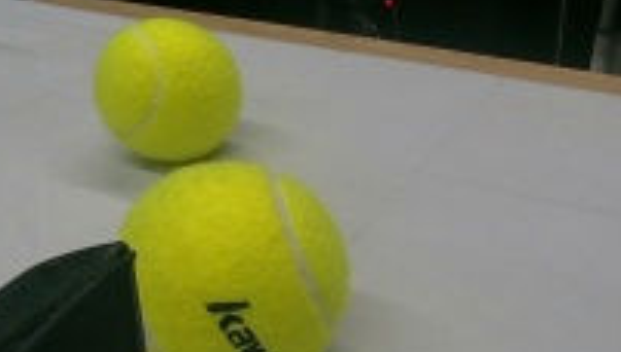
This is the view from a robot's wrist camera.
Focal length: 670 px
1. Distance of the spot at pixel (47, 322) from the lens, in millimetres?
73 millimetres
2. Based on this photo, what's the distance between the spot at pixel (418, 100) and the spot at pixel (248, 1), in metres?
1.273 metres
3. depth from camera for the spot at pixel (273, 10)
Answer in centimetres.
162.6 centimetres
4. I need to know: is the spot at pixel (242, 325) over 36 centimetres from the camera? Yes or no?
no
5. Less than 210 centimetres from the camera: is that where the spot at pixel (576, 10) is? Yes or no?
yes
